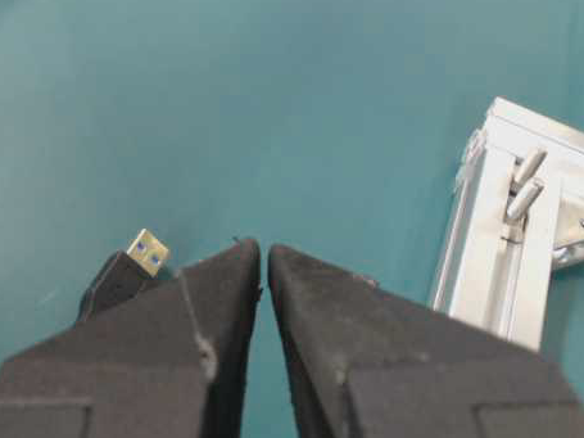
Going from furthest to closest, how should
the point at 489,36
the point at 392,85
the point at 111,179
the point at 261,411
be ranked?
the point at 489,36 → the point at 392,85 → the point at 111,179 → the point at 261,411

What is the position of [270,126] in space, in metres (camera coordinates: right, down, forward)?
(-0.008, -0.036, 0.322)

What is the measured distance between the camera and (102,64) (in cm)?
31.9

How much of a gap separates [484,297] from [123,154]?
13.2 centimetres

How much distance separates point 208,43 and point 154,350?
0.905 ft

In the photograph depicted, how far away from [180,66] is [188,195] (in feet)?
0.220

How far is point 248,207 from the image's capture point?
0.292m

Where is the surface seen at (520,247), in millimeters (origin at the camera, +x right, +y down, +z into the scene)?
(76, 9, 281)

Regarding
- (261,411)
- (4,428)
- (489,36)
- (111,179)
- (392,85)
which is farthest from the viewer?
(489,36)

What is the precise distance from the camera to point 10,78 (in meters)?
0.302

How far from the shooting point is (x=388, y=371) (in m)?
0.078

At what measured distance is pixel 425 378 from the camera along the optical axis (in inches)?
3.02

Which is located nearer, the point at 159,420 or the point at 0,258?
the point at 159,420

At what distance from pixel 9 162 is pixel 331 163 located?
0.384 feet

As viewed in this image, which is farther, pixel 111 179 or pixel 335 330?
pixel 111 179

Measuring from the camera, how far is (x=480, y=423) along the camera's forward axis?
71mm

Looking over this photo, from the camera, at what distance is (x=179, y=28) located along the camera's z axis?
344 mm

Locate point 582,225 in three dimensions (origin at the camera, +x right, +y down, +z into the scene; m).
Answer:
(0.103, 0.002, 0.303)

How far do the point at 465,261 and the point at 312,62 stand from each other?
12.6cm

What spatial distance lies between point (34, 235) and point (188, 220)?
0.168 feet

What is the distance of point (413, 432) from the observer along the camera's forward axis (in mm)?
70

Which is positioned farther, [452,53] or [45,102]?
[452,53]

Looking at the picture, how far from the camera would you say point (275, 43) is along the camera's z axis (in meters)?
0.355
